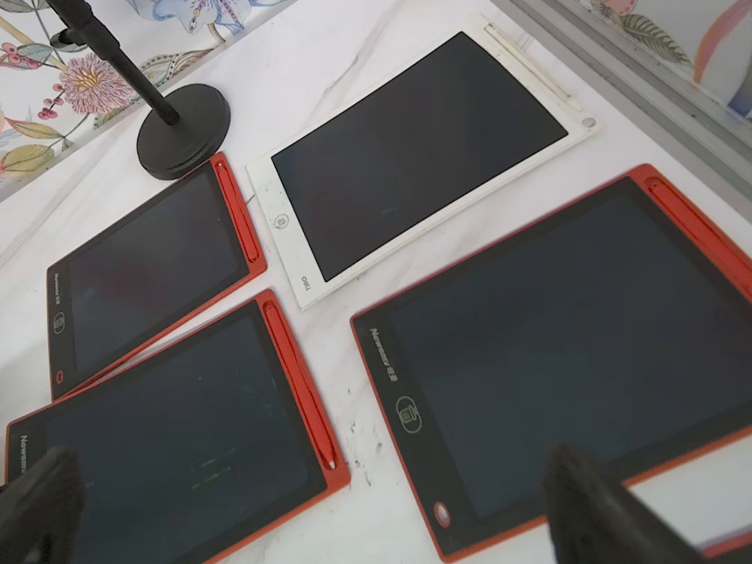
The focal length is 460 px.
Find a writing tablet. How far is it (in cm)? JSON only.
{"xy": [177, 256], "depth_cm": 43.3}
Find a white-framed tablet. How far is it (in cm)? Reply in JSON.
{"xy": [467, 117], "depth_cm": 38.0}
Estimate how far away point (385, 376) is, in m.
0.311
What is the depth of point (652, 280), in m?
0.277
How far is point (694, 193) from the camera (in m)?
0.290
